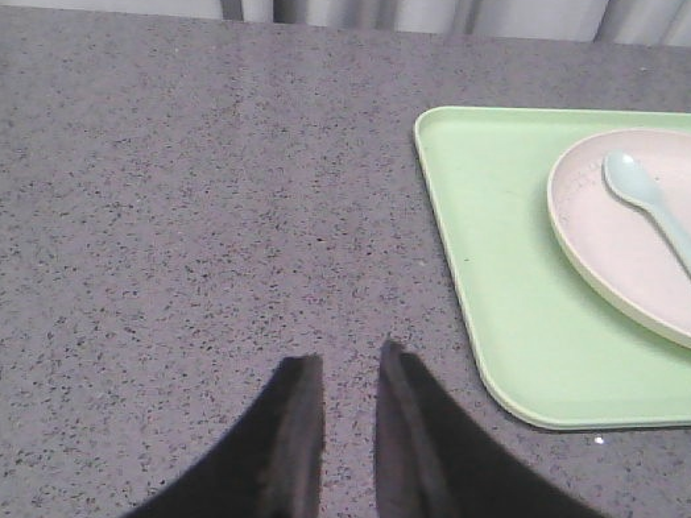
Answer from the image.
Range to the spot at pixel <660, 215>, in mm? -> About 422 millimeters.
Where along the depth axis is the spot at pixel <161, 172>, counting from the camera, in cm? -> It's roughly 42.4 centimeters from the lens.
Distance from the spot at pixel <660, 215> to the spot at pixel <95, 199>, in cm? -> Somewhere around 35.9 centimeters.
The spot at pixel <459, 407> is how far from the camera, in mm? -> The spot at pixel <459, 407> sits about 97 millimeters away.
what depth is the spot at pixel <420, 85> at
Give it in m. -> It's roughly 0.532 meters from the lens.
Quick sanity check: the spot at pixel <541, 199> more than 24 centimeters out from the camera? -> yes
